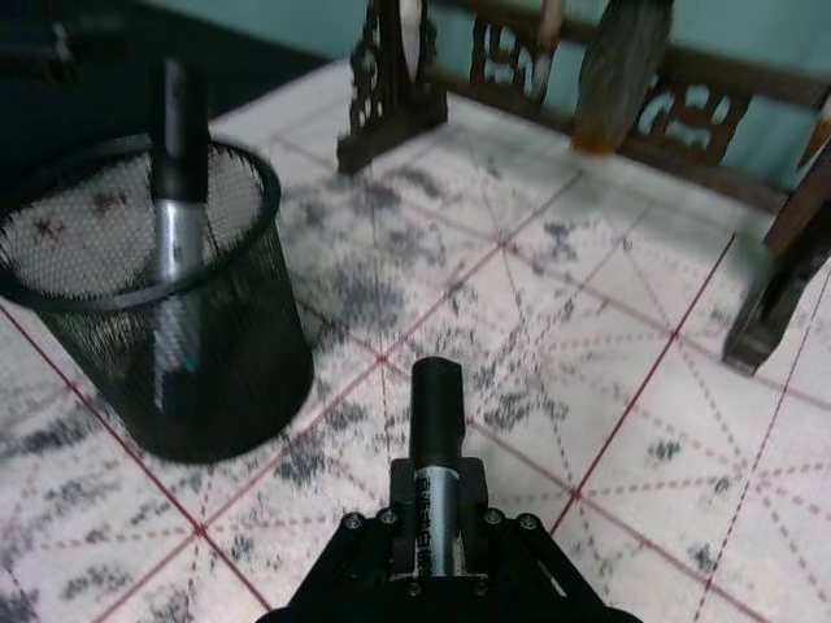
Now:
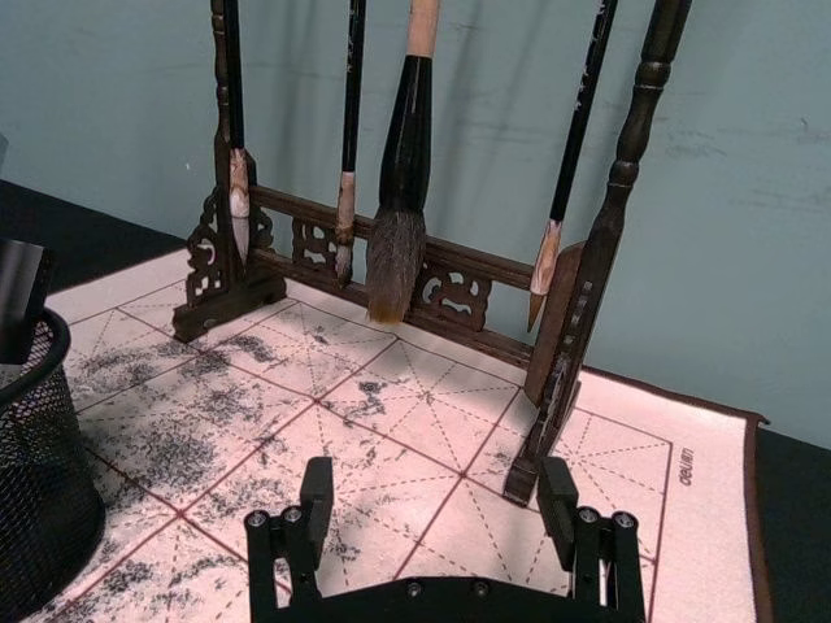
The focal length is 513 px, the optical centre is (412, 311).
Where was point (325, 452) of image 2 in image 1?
[518, 301]
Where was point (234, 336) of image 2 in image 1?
[400, 169]
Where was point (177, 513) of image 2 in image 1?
[379, 357]
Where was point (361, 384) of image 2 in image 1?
[547, 227]
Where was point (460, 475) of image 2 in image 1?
[671, 334]
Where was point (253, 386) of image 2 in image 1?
[431, 225]
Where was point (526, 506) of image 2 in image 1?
[753, 374]
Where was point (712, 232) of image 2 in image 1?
out of view
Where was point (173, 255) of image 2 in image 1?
[318, 75]
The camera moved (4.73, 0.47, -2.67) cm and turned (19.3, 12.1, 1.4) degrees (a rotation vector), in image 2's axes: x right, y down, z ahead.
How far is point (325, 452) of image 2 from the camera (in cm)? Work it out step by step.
Same point in image 1: (518, 301)
Lens distortion: small
Corrected for the turn = (518, 301) rotated by (-19.3, -12.1, -1.4) degrees = (412, 477)
Disparity in x = 412 - 325 = 87 px
Pixels from centre = 412 - 412 = 0 px
Depth = (focal length × move right - pixels from centre × move ahead) / disparity = (513 × 4.73 - 0 × (-2.67)) / 87 = (2426.49 - 0) / 87 = 2426.49 / 87 = 27.9 cm
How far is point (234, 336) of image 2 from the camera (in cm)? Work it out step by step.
Same point in image 1: (400, 169)
Lens distortion: small
Corrected for the turn = (400, 169) rotated by (-19.3, -12.1, -1.4) degrees = (289, 346)
Disparity in x = 289 - 234 = 55 px
Pixels from centre = 289 - 412 = -123 px
Depth = (focal length × move right - pixels from centre × move ahead) / disparity = (513 × 4.73 - (-123) × (-2.67)) / 55 = (2426.49 - 328.41) / 55 = 2098.08 / 55 = 38.1 cm
